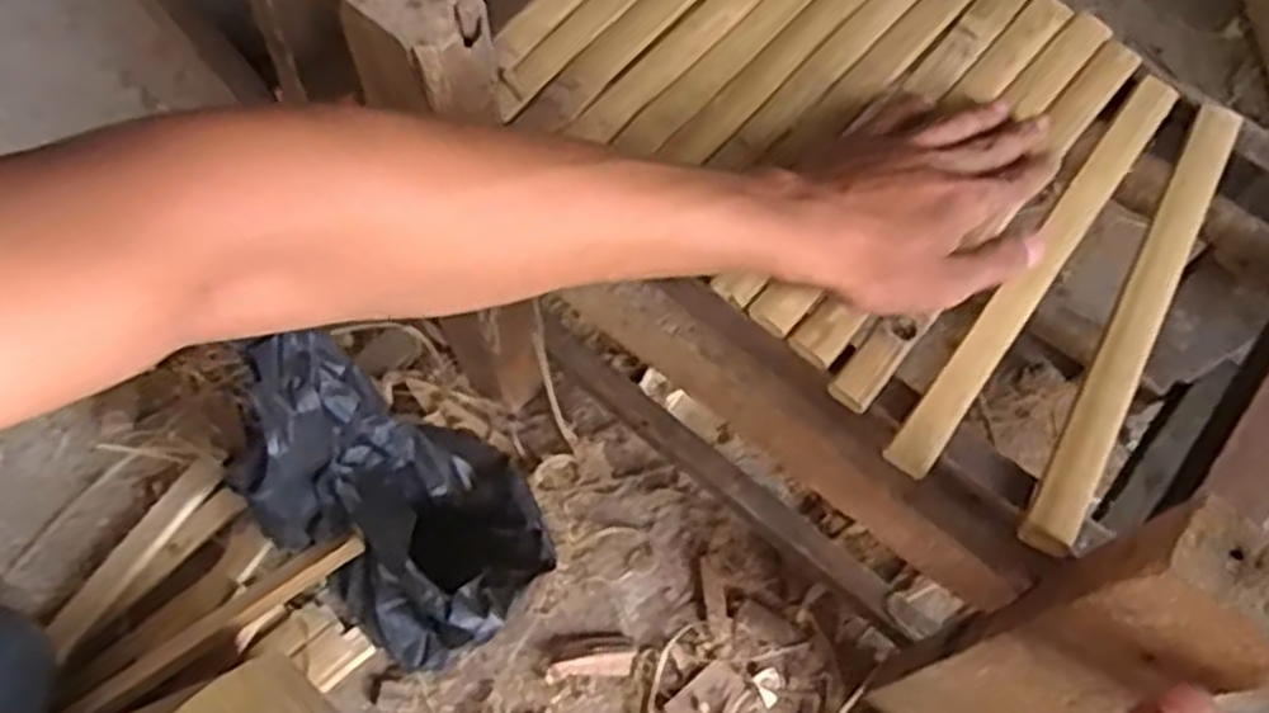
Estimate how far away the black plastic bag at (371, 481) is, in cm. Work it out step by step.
Edge pixels: (242, 345), (513, 603)
True size ≈ 23.4 cm
Size in the image = √((513 - 242)² + (603 - 345)²) = 374 px
Focal length ≈ 990 px
Distance from the camera = focal length × true size / size in the image = 990 × 23.4 / 374 = 61.9 cm
